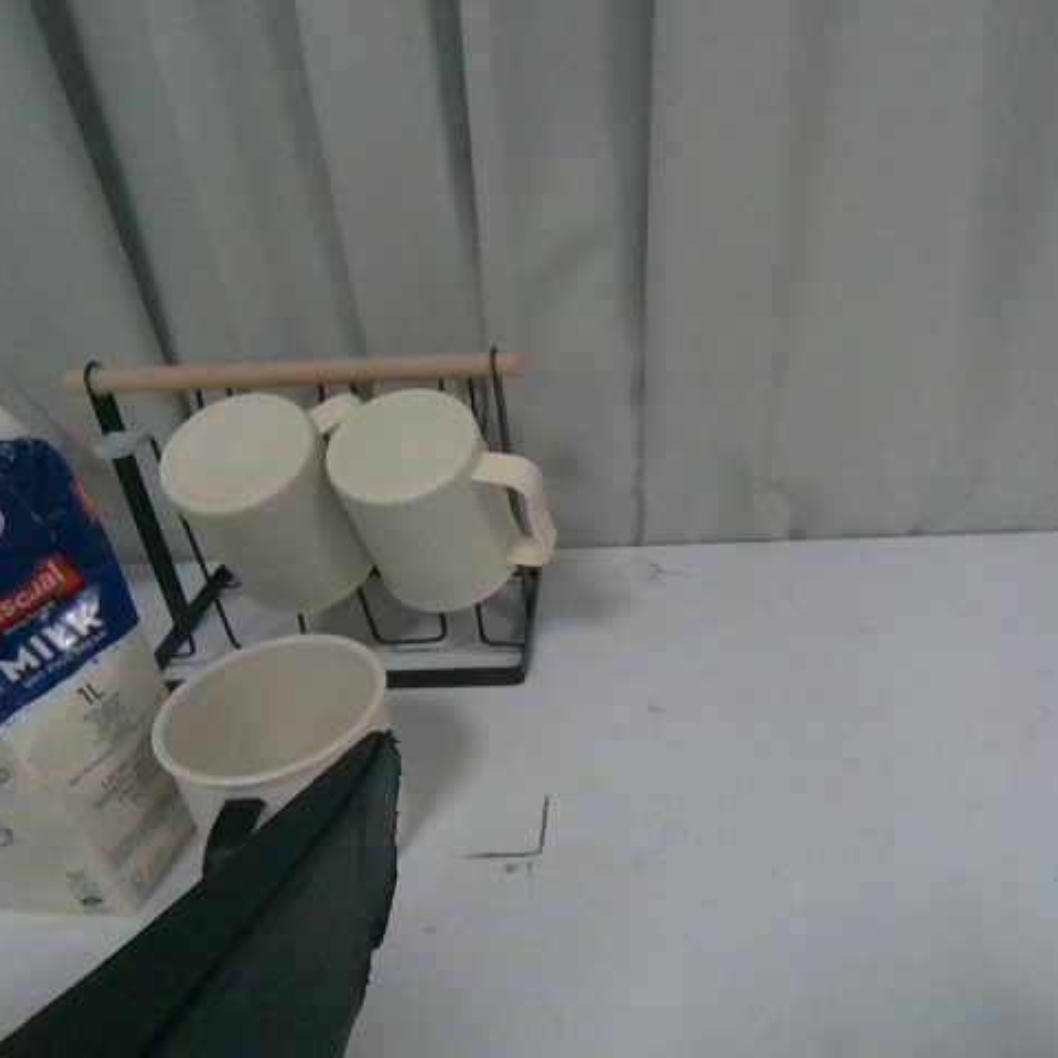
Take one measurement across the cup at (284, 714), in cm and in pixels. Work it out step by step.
True size ≈ 9.3 cm
Opposite edges: (175, 780), (377, 659)
Size in the image = sqrt((377 - 175)^2 + (780 - 659)^2) = 235 px
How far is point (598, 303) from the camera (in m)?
0.52
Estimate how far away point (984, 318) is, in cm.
52.7
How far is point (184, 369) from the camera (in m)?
0.45
